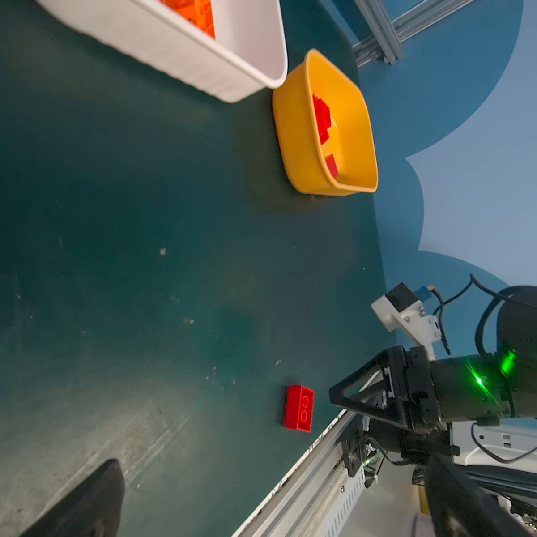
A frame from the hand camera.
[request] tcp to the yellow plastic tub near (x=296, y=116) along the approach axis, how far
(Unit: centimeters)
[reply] Approx. 36.3 centimeters.
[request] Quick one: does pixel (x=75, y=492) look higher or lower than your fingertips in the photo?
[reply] In the photo, pixel (x=75, y=492) appears lower than the fingertips.
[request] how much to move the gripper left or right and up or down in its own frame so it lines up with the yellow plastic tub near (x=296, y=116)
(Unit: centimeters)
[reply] In the gripper frame, pointing the fingers straight at the yellow plastic tub near (x=296, y=116) calls for a shift of 2.7 centimeters right and 9.5 centimeters up.
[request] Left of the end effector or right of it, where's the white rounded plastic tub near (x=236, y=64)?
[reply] The answer is left.
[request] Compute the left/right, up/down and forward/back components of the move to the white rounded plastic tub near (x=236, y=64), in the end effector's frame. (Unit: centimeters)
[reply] Go 3.3 centimeters left, 13.1 centimeters up and 24.9 centimeters forward.
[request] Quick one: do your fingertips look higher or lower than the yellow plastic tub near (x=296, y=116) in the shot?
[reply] In the shot, the fingertips appear lower than the yellow plastic tub near (x=296, y=116).
